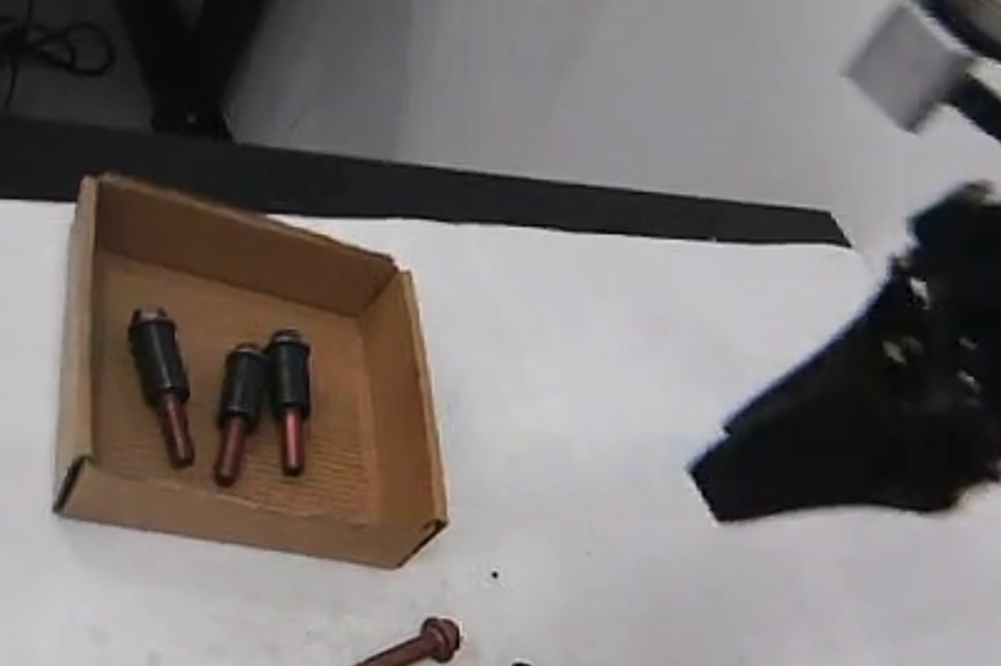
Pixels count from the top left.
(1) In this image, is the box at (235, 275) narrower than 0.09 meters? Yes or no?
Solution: No.
